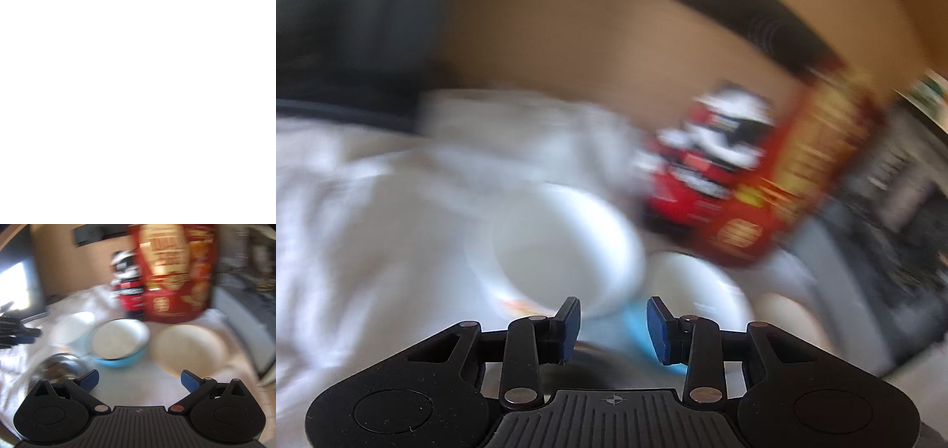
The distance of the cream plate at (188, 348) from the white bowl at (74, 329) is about 34.3 cm.
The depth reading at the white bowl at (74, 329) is 37.4 cm.
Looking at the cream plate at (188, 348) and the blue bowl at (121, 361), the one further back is the cream plate.
